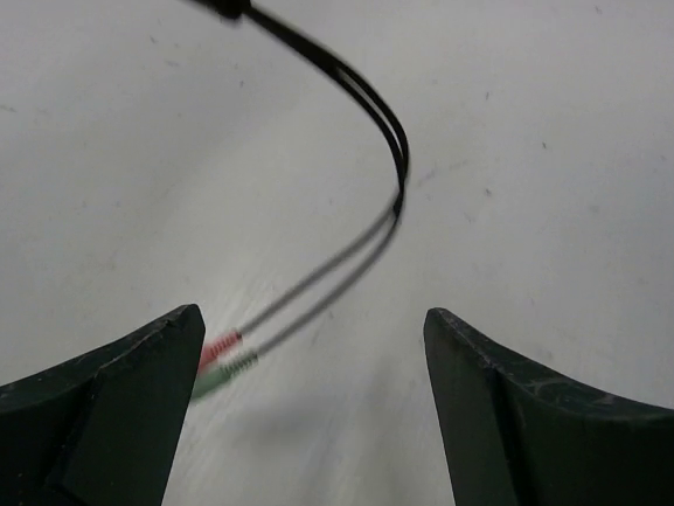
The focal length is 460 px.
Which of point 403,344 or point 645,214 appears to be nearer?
point 403,344

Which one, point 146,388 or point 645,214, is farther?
point 645,214

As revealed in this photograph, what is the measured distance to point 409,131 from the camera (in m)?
0.297

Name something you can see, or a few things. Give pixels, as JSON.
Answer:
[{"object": "paired cord", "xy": [400, 156]}]

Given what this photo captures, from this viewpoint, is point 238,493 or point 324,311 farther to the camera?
point 324,311

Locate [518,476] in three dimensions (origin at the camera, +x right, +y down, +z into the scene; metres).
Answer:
(0.030, 0.037, 0.075)

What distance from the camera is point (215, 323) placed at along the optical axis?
9.27 inches

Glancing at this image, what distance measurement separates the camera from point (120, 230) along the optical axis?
275mm

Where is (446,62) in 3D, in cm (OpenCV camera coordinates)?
(7.8, -13.6, 33.1)

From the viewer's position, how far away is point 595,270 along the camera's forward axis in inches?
9.11

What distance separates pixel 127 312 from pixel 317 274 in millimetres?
104

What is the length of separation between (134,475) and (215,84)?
0.304 m

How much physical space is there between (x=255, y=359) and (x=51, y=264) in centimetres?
14.5

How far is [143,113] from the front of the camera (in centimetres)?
33.3

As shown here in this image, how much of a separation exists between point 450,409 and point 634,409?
0.180 ft

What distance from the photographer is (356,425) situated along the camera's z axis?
0.201m

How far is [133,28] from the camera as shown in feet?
1.305

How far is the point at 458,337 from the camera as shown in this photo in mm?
112
